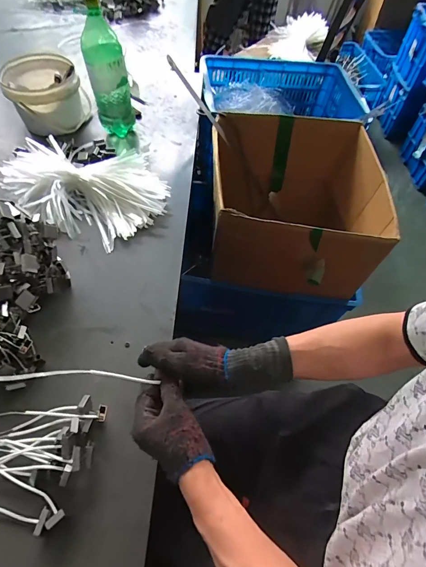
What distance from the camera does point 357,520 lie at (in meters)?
0.33

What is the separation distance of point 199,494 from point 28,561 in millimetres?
304

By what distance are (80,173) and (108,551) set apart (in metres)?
0.79

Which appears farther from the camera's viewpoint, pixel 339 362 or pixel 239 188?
pixel 239 188

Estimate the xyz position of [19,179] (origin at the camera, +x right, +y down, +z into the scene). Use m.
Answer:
(-0.456, -0.245, 0.783)

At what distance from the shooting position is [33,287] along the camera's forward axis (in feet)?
2.18

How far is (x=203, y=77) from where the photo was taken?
4.242ft

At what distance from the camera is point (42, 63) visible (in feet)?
3.42

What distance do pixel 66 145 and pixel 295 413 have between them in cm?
95.2

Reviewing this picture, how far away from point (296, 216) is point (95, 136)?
2.654 ft

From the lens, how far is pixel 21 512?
0.50 m

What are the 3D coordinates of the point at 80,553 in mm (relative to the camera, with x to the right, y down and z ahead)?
(-191, 392, 476)

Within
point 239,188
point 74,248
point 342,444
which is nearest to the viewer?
point 342,444

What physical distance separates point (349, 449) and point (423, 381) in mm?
145

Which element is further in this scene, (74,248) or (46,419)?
(74,248)

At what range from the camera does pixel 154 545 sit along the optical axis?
68.7 cm

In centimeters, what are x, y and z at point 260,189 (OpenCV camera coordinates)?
(18.7, -37.3, 131.0)

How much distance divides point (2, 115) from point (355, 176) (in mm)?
1252

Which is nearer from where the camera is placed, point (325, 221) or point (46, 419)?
point (46, 419)

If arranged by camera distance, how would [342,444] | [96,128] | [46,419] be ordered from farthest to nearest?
[96,128]
[46,419]
[342,444]

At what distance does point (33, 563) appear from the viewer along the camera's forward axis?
46.5 cm

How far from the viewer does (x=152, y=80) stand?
49.42 inches

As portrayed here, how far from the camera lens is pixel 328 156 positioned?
3.893 feet
